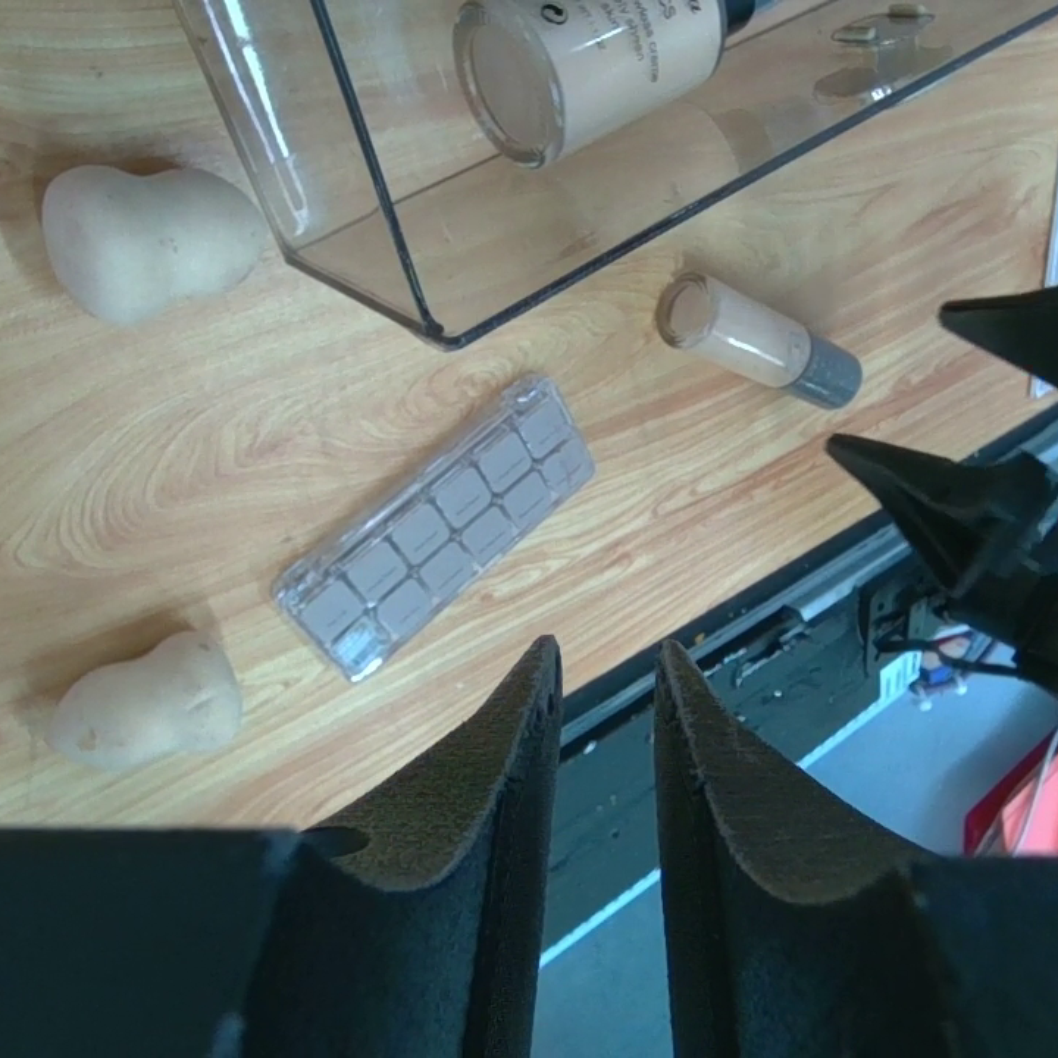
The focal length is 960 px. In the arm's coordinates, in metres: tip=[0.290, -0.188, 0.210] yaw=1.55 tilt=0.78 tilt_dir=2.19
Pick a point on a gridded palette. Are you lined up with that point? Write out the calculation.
Gridded palette: at (366, 589)
Going straight down, the gripper lands at: (201, 376)
Offset right in the image ~ 0.042 m
Offset up in the image ~ -0.084 m
Image right, in the arm's axes = (cos(yaw), sin(yaw)) = (cos(1.55), sin(1.55)) = (0.021, 1.000)
Image up, in the arm's axes = (-sin(yaw), cos(yaw)) = (-1.000, 0.021)
Move = offset right * image right + offset up * image up = 0.042 * (0.021, 1.000) + (-0.084) * (-1.000, 0.021) = (0.085, 0.040) m
New position = tip + move = (0.290, -0.188) + (0.085, 0.040) = (0.375, -0.148) m
Distance to move = sqrt(0.085**2 + 0.040**2) = 0.094 m
Lined up (within 0.02 m)? 0.094 >= 0.02, so no
